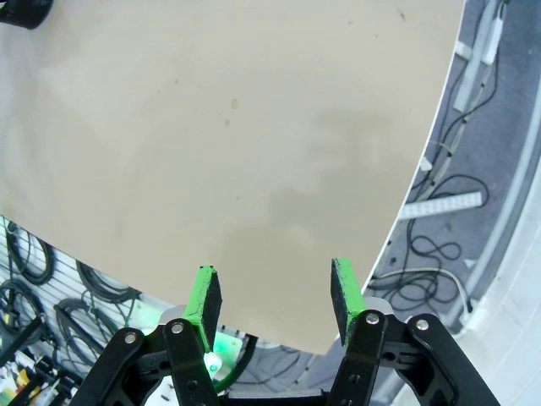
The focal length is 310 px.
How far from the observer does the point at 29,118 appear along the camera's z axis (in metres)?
0.365

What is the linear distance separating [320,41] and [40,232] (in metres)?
0.511

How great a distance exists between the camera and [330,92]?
32.1 centimetres

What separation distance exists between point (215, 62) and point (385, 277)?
4.150ft

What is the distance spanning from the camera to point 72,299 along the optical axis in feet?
1.991

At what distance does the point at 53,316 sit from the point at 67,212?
459 millimetres

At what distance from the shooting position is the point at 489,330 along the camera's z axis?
1.060 m

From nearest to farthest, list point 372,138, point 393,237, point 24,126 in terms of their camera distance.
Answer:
1. point 372,138
2. point 24,126
3. point 393,237

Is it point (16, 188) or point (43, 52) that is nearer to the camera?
point (43, 52)

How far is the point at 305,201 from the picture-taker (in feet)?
1.163

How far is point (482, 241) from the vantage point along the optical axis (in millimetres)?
1229

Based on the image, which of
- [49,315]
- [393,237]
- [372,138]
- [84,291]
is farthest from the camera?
[393,237]

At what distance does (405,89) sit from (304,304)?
0.296 m

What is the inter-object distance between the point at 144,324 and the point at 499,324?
1366mm

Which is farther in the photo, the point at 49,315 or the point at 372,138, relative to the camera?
the point at 49,315

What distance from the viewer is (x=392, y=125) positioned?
32.2 cm

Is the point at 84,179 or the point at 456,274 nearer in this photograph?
the point at 84,179

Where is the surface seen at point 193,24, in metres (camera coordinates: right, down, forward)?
(-0.093, -0.222, 0.314)

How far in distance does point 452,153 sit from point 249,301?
118.2cm

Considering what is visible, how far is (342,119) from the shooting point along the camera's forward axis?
327 mm

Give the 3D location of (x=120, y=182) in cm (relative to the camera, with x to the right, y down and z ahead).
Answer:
(-20.0, -3.5, 37.3)

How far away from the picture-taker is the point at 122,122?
0.353 m

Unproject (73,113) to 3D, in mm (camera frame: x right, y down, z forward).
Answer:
(-280, -135, 356)
